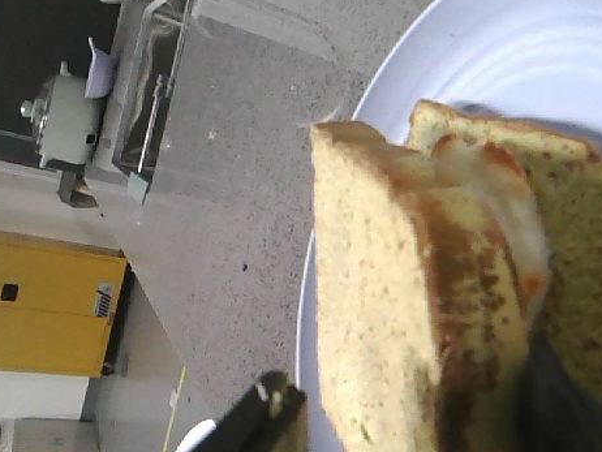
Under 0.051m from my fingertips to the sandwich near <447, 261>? Yes
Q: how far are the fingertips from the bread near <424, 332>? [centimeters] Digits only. 1.9
